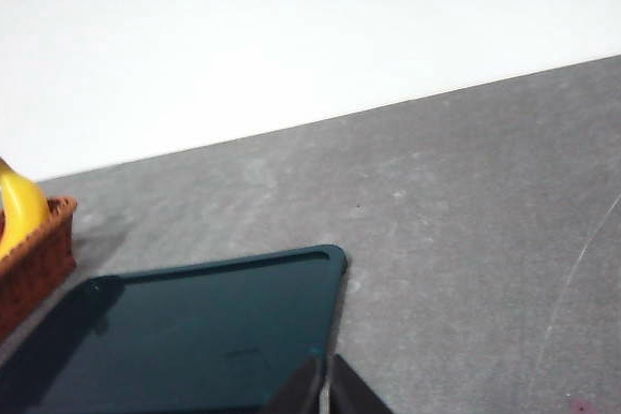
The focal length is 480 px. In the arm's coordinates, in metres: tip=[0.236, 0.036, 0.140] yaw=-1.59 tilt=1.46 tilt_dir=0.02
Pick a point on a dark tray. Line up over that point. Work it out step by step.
Dark tray: pixel (185, 333)
Where the gripper would land: below the image
Error right in the image ≈ -0.141 m
Error up in the image ≈ 0.196 m
Image right, in the arm's axes = (cos(yaw), sin(yaw)) = (cos(-1.59), sin(-1.59)) = (-0.019, -1.000)
Image up, in the arm's axes = (-sin(yaw), cos(yaw)) = (1.000, -0.019)
Move = error right × image right + error up × image up = -0.141 × (-0.019, -1.000) + 0.196 × (1.000, -0.019) = (0.199, 0.137) m
Goal = tip + move = (0.236, 0.036) + (0.199, 0.137) = (0.435, 0.173) m
Distance to move = √(0.199² + 0.137²) = 0.242 m
Lined up already (within 0.02 m)? 0.242 ≥ 0.02, so no
